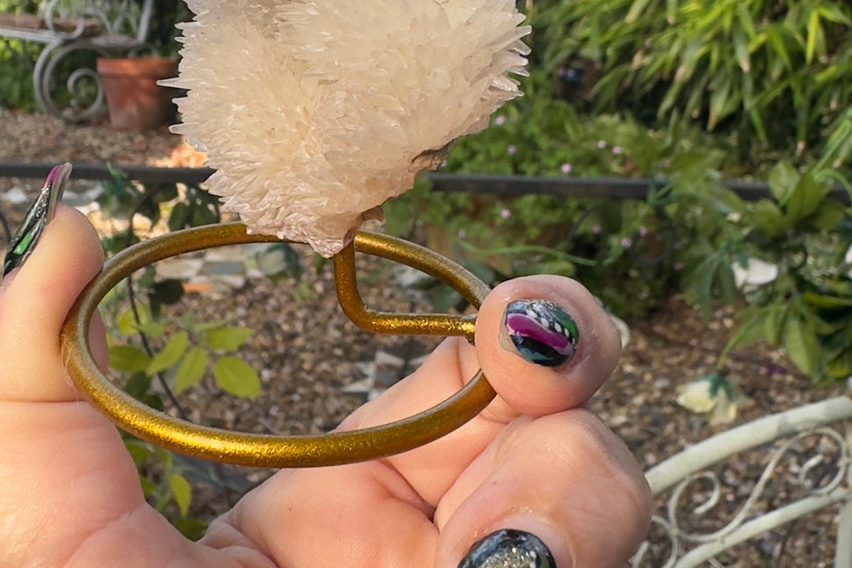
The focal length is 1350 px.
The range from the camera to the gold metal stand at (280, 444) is 0.192 m.
